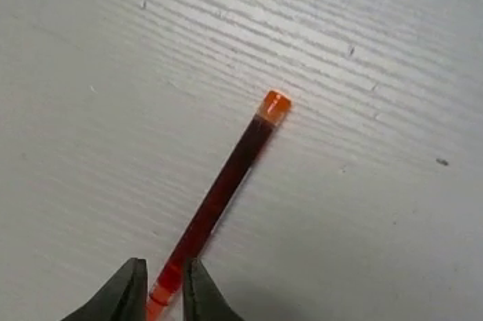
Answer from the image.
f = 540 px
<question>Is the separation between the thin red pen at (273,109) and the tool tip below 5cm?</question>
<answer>no</answer>
